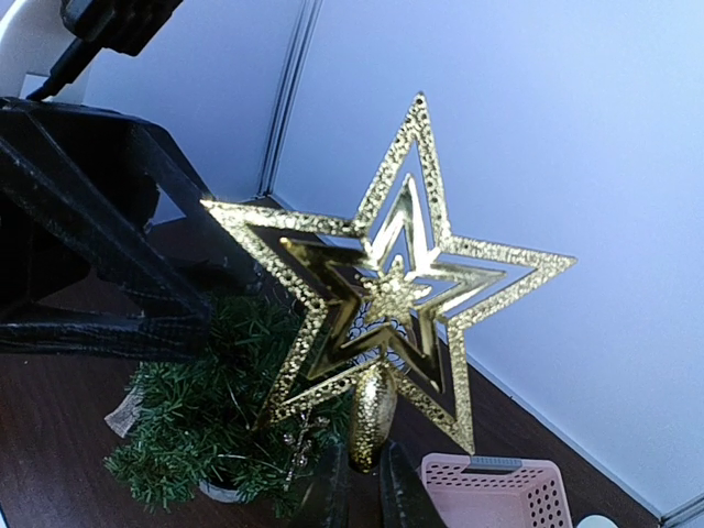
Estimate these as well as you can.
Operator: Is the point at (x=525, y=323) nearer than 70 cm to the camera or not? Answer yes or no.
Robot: Yes.
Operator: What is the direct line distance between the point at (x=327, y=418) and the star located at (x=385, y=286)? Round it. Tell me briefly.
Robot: Just about 17 cm.
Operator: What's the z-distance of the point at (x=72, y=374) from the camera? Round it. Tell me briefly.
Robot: It's about 37 cm away.
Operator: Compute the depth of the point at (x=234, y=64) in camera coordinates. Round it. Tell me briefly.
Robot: Looks like 64 cm.
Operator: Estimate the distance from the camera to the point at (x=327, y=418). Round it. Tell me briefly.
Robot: 23 cm or so.
